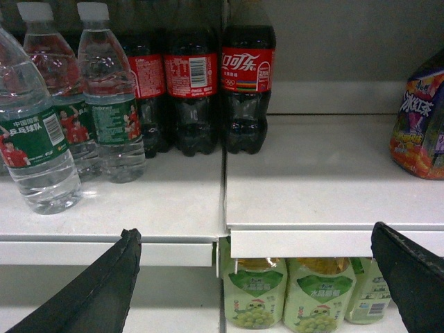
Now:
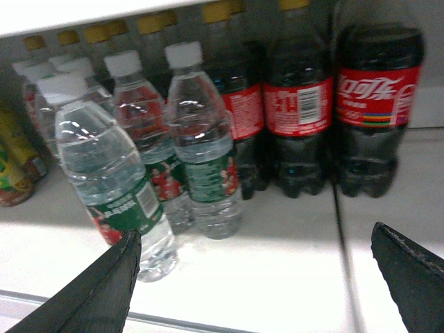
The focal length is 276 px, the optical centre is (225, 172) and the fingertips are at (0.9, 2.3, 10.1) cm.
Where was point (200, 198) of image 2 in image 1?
[104, 140]
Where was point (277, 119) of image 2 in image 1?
[173, 83]
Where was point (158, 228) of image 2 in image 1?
[63, 160]
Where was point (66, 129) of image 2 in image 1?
out of view
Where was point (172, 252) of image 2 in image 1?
[77, 191]
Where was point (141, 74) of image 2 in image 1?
[54, 26]
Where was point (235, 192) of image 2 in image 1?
[137, 139]
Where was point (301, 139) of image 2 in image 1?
[193, 101]
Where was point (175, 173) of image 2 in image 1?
[82, 119]
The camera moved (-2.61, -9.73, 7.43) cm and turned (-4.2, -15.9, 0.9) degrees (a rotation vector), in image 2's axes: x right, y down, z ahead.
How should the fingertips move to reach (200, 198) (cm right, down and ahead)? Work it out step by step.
Same point in image 1: (104, 140)
Lens distortion: small
Corrected for the turn = (104, 140) rotated by (4.2, 15.9, -0.9) degrees = (186, 124)
Shift in y = 124 - 198 = -74 px
Pixels from centre = 124 - 172 = -48 px
Depth = (focal length * move down - pixels from centre * move ahead) / shift = (276 * (-9.73) - (-48) * 7.43) / (-74) = (-2685.48 - (-356.64)) / (-74) = -2328.84 / (-74) = 31.5 cm
Right of the camera = (x - centre x) * depth / focal length = (200 - 225) * 31.5 / 276 = -2.9 cm
Down from the camera = (y - centre y) * depth / focal length = (198 - 172) * 31.5 / 276 = 3.0 cm
From the fingertips = (right, down, depth) - fingertips = (-2.9, 3.0, 31.5) - (0.9, 2.3, 10.1) = (-3.8, 0.7, 21.4) cm
If I closed now, would that point be between the fingertips? no
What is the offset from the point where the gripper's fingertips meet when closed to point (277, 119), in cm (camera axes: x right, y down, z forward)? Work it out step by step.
Same point in image 1: (173, 83)
Lens distortion: small
Corrected for the turn = (173, 83) rotated by (4.2, 15.9, -0.9) degrees = (248, 62)
Shift in y = 62 - 119 = -57 px
Pixels from centre = 62 - 172 = -110 px
Depth = (focal length * move down - pixels from centre * move ahead) / shift = (276 * (-9.73) - (-110) * 7.43) / (-57) = (-2685.48 - (-817.3)) / (-57) = -1868.18 / (-57) = 32.8 cm
Right of the camera = (x - centre x) * depth / focal length = (277 - 225) * 32.8 / 276 = 6.2 cm
Down from the camera = (y - centre y) * depth / focal length = (119 - 172) * 32.8 / 276 = -6.3 cm
From the fingertips = (right, down, depth) - fingertips = (6.2, -6.3, 32.8) - (0.9, 2.3, 10.1) = (5.3, -8.6, 22.7) cm
If I closed now, would that point be between the fingertips? no
